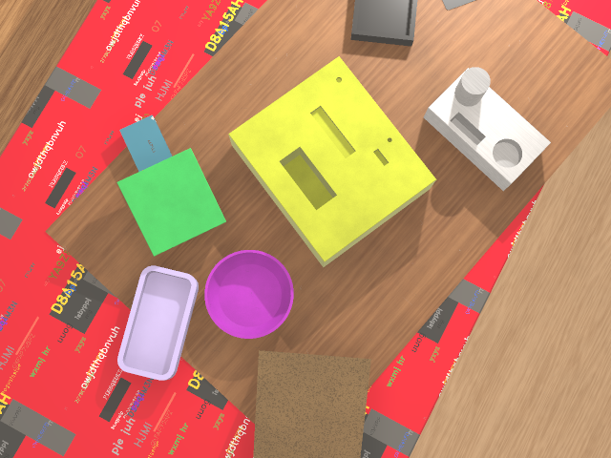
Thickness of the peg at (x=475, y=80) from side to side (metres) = 0.031
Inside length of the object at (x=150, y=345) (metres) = 0.108
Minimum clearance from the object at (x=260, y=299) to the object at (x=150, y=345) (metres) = 0.010
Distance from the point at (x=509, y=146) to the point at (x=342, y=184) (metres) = 0.199
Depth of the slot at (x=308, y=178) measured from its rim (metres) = 0.033
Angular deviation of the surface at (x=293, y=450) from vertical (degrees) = 58
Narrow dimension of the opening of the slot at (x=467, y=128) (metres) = 0.015
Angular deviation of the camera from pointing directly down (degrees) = 10
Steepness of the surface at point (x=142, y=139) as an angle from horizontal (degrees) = 0
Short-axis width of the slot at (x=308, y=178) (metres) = 0.028
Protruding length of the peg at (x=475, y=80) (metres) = 0.040
